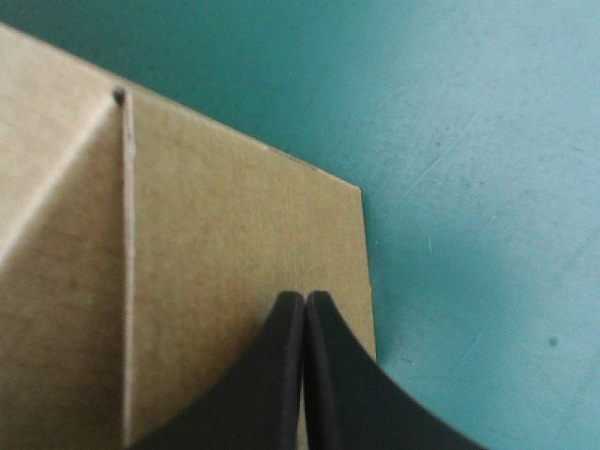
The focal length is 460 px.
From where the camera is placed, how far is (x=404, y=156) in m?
0.26

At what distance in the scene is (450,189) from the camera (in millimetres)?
250

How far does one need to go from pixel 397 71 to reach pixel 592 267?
14.1 centimetres

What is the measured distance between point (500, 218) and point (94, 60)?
11.14 inches

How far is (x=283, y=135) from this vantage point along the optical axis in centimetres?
28.1

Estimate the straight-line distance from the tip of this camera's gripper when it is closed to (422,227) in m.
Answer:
0.15

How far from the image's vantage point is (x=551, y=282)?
0.23 metres

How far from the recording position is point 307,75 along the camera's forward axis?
27.9 cm

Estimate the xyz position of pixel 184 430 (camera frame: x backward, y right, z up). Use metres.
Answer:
(-0.062, -0.015, -0.030)

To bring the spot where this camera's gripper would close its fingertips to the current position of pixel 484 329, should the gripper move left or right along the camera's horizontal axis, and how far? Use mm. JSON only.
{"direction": "right", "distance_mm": 95}

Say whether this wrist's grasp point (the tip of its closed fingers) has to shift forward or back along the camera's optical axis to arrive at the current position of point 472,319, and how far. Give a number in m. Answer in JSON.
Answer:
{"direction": "forward", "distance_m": 0.121}

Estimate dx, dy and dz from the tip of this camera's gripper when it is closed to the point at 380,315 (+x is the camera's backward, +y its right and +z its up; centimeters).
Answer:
(-13.7, 4.4, -3.1)

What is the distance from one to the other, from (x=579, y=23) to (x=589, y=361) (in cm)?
16.7

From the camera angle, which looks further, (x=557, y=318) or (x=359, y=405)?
(x=557, y=318)

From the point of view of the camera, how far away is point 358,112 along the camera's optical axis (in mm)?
268

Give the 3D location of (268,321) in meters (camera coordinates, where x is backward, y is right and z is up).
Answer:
(-0.101, -0.007, -0.026)

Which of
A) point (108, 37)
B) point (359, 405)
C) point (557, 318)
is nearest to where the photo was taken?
point (359, 405)

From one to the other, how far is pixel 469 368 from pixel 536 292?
0.05 metres

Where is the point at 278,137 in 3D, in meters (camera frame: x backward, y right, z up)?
(-0.282, -0.012, 0.040)

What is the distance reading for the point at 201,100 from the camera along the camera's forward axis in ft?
0.98

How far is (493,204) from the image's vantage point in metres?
0.24

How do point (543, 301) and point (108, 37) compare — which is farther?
point (108, 37)

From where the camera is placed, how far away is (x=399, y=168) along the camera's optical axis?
0.26 m

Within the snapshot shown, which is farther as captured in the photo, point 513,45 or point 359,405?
point 513,45

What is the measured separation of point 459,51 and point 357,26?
6.0 centimetres

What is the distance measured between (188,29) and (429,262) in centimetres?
21.1

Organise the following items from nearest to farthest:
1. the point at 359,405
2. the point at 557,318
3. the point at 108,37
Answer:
1. the point at 359,405
2. the point at 557,318
3. the point at 108,37
